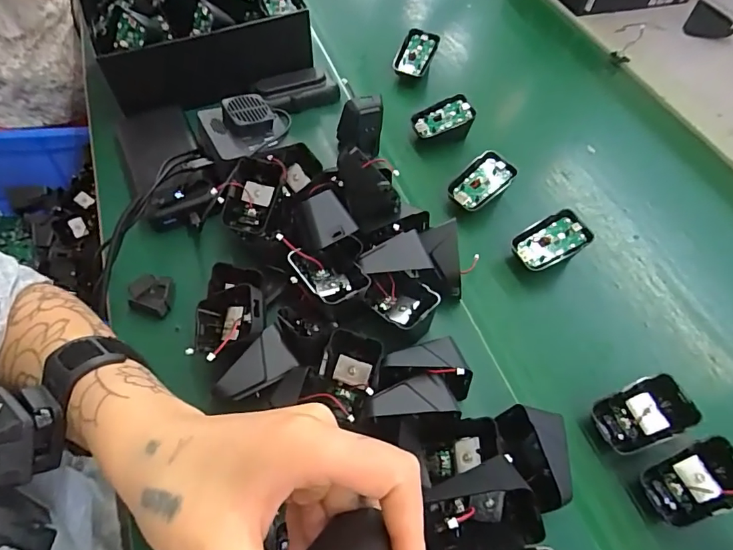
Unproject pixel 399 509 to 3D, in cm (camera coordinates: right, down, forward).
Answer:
(1.2, 8.7, 17.3)

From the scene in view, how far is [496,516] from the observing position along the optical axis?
0.29 m

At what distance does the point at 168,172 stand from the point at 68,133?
18.61 inches

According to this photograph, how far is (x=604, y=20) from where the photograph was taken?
75.8 centimetres

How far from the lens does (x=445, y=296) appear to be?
0.41 meters

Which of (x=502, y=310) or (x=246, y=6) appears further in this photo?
(x=246, y=6)

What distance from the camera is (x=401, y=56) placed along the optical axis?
0.62m

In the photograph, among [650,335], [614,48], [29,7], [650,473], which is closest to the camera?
[650,473]

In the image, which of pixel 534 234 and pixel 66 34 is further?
pixel 66 34

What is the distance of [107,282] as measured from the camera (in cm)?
42.4

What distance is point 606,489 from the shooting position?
1.165ft

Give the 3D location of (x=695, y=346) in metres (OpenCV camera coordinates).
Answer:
(0.299, 0.065, 0.422)

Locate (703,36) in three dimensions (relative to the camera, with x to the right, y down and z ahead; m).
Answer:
(0.534, -0.379, 0.735)

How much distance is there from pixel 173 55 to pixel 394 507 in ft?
1.64

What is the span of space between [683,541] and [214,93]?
0.60 meters

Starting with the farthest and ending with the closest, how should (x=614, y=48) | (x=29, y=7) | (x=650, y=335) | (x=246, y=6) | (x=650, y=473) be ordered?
1. (x=29, y=7)
2. (x=614, y=48)
3. (x=246, y=6)
4. (x=650, y=335)
5. (x=650, y=473)

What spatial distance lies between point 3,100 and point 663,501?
1098 mm

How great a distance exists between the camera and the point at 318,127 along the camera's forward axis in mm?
553

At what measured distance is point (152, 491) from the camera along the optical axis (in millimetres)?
180

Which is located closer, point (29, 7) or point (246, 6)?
point (246, 6)

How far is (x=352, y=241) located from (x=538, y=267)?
0.18 m

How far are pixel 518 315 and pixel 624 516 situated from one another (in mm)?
177

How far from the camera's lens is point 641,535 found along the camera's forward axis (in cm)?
33.9
